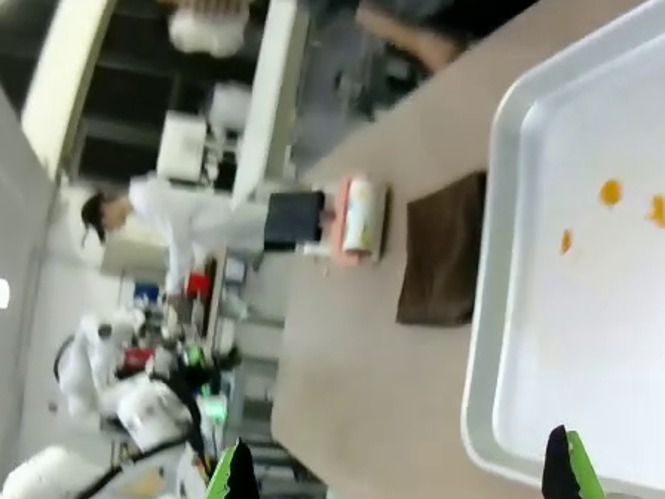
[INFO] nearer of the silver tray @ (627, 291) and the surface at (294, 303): silver tray @ (627, 291)
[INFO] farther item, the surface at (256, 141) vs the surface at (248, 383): surface at (248, 383)
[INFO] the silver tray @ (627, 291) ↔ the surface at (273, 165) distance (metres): 1.73
